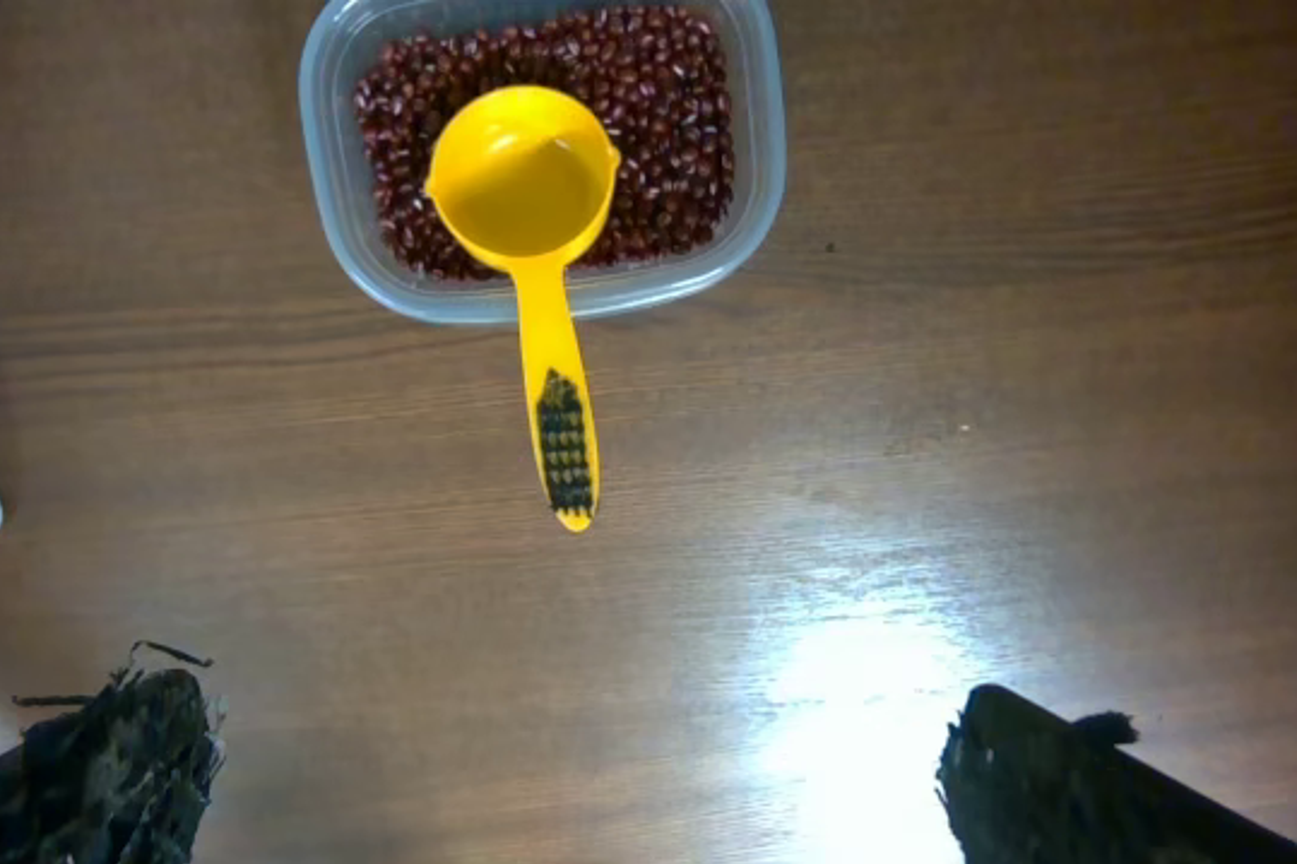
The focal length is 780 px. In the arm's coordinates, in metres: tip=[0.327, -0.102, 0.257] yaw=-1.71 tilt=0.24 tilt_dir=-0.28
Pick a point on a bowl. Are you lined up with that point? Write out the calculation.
Bowl: pixel (362, 251)
Spot straight below the gripper: (573, 441)
Error right in the picture: about -0.074 m
Error up in the picture: about 0.062 m
Picture right, in the arm's axes = (cos(yaw), sin(yaw)) = (cos(-1.71), sin(-1.71)) = (-0.139, -0.990)
Picture up, in the arm's axes = (-sin(yaw), cos(yaw)) = (0.990, -0.139)
Move = error right * picture right + error up * picture up = -0.074 * (-0.139, -0.990) + 0.062 * (0.990, -0.139) = (0.072, 0.065) m
Target = tip + move = (0.327, -0.102) + (0.072, 0.065) = (0.399, -0.037) m
Distance to move = sqrt(0.072^2 + 0.065^2) = 0.097 m
Lined up (within 0.02 m)? 0.097 >= 0.02, so no
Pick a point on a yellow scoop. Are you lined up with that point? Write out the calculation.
Yellow scoop: pixel (523, 172)
Spot straight below the gripper: (573, 441)
Error right in the picture: about -0.018 m
Error up in the picture: about 0.090 m
Picture right, in the arm's axes = (cos(yaw), sin(yaw)) = (cos(-1.71), sin(-1.71)) = (-0.139, -0.990)
Picture up, in the arm's axes = (-sin(yaw), cos(yaw)) = (0.990, -0.139)
Move = error right * picture right + error up * picture up = -0.018 * (-0.139, -0.990) + 0.090 * (0.990, -0.139) = (0.092, 0.005) m
Target = tip + move = (0.327, -0.102) + (0.092, 0.005) = (0.419, -0.097) m
Distance to move = sqrt(0.092^2 + 0.005^2) = 0.092 m
Lined up (within 0.02 m)? 0.092 >= 0.02, so no
